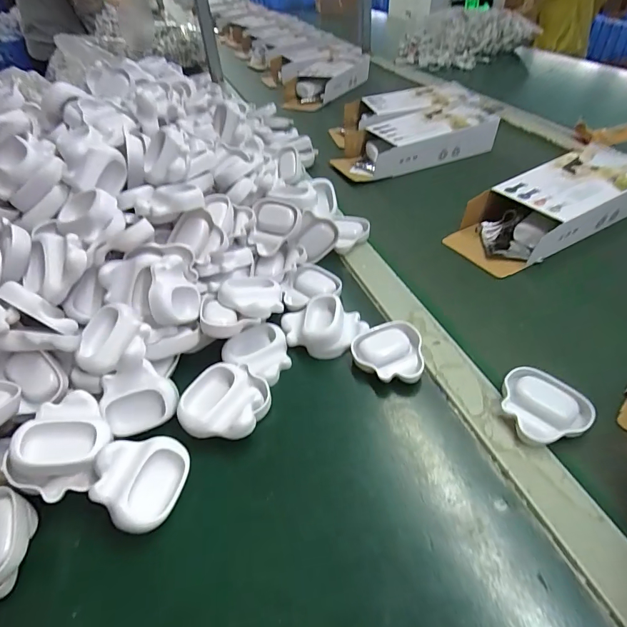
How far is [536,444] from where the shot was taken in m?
0.288

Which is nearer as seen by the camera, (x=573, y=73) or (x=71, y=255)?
(x=71, y=255)

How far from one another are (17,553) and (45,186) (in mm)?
299

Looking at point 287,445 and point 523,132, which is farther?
point 523,132

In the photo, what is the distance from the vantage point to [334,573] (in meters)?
0.254

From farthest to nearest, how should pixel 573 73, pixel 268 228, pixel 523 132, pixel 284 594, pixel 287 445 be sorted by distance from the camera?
pixel 573 73
pixel 523 132
pixel 268 228
pixel 287 445
pixel 284 594

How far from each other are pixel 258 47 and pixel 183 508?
4.086 ft

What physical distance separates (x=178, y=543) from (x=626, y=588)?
0.919 ft

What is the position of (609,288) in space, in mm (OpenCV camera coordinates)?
(349, -29, 469)

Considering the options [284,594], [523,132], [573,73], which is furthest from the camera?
[573,73]

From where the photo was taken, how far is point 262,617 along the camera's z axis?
24.5 cm

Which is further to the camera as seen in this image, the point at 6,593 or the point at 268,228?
the point at 268,228

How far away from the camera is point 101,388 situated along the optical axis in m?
0.335

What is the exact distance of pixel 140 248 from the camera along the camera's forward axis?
36.1 cm

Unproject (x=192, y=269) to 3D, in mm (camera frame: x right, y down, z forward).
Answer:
(-118, -43, 388)

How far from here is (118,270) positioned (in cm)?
35.6

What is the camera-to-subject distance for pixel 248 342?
1.250 ft

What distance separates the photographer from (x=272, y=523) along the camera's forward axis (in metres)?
0.278

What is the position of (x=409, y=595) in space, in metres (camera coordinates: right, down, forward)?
(0.058, 0.170, 0.240)

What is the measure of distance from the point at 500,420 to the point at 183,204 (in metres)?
0.334

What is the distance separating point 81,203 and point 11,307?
0.361 feet

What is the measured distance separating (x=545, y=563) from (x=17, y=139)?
534mm

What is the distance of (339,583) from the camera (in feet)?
0.820
